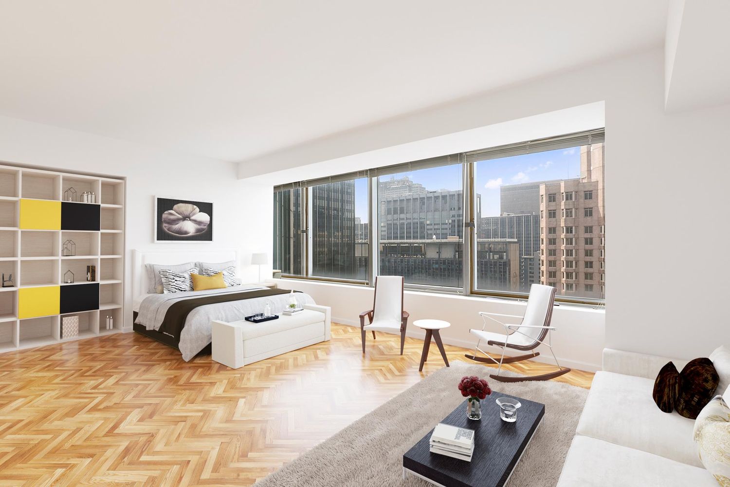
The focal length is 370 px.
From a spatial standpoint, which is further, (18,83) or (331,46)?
(18,83)

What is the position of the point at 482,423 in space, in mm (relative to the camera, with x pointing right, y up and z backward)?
(726, -1113, -2260)

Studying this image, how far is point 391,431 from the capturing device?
2.63m

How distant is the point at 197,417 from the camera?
2.88 meters

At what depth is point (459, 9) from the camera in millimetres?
2480

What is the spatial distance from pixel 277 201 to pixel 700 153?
22.4ft

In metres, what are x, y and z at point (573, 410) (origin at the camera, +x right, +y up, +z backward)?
(1.66, -1.33, -2.92)

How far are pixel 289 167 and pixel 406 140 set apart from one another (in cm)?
230

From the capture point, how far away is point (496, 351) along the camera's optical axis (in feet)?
14.7

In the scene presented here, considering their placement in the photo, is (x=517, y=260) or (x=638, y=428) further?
(x=517, y=260)

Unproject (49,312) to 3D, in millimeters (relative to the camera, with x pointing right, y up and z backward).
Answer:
(-4191, -914, -4859)

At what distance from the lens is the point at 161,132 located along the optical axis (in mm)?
5176

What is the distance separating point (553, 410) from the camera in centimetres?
293

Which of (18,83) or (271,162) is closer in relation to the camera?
(18,83)

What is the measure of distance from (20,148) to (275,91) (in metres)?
3.62

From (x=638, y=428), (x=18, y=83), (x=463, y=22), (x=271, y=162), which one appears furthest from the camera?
(x=271, y=162)

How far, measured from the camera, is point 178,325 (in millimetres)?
4348

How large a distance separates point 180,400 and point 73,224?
343 cm

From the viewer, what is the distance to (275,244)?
7.99 metres

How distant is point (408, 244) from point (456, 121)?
2.24 meters

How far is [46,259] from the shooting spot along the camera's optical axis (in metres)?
4.96

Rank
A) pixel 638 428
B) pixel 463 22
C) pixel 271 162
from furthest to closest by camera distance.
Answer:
pixel 271 162, pixel 463 22, pixel 638 428

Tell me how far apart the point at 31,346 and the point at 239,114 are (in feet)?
13.3
